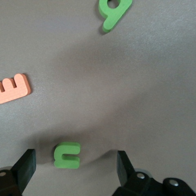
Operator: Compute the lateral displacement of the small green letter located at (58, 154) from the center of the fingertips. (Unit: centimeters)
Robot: 1.5 to the left
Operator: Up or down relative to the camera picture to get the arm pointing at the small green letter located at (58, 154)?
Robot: up
